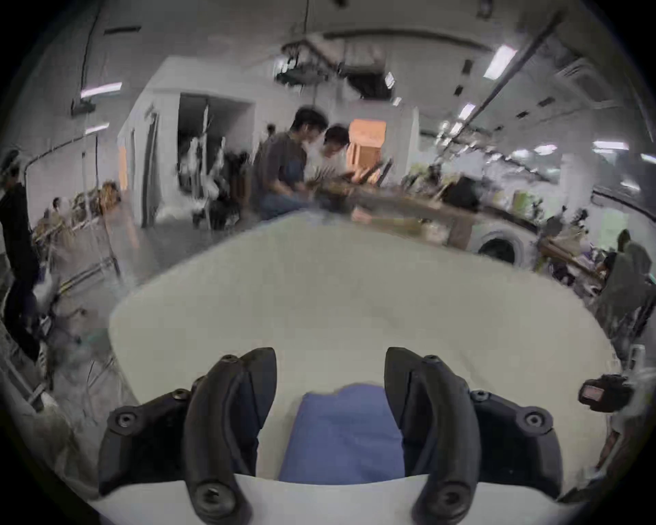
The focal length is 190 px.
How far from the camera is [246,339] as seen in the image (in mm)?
315

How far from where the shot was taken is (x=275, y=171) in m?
1.145

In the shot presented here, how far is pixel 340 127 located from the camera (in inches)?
50.71

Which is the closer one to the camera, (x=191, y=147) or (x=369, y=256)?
(x=369, y=256)

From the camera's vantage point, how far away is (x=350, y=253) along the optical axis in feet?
2.169

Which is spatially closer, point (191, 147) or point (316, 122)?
point (316, 122)

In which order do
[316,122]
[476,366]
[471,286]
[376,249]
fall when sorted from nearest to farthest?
[476,366] → [471,286] → [376,249] → [316,122]

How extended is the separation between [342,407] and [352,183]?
1.111m

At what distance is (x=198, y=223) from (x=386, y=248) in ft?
8.475

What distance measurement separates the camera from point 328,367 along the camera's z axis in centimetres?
28.9

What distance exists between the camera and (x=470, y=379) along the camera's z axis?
257mm

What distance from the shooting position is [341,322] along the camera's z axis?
380mm

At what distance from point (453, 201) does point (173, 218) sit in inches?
132.59

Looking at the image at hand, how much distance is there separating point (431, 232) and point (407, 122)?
5.181 metres

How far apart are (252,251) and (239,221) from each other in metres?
2.293

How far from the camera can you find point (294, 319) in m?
0.375

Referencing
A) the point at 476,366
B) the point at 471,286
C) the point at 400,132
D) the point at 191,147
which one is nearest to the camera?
the point at 476,366

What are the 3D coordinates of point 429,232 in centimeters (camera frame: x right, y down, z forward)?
(83.4, -24.9, 145.5)

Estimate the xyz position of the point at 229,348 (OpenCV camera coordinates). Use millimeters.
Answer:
(-172, 148, 292)

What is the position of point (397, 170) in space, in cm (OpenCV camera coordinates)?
(209.2, -281.3, 526.6)

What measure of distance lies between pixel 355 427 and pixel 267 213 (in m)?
1.299

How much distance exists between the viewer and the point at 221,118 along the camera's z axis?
362.5cm
